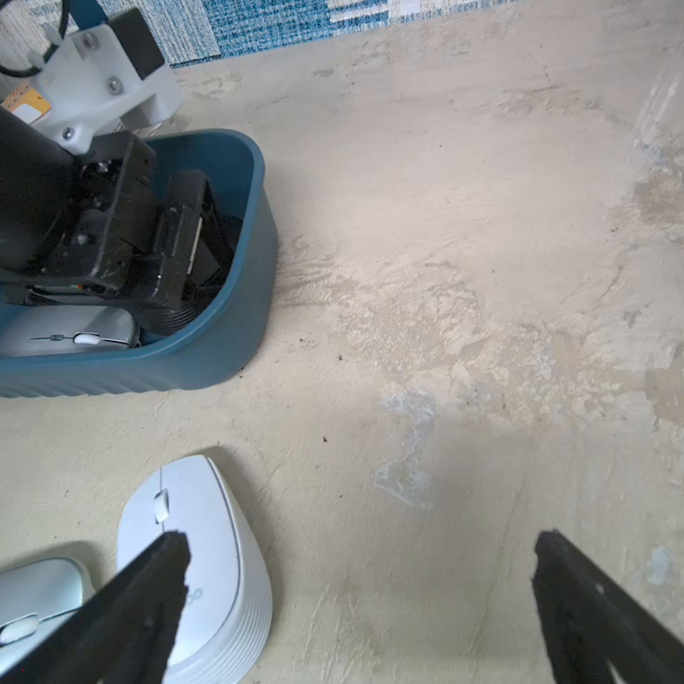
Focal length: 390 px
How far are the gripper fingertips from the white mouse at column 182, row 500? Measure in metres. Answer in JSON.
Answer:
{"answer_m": 0.129}
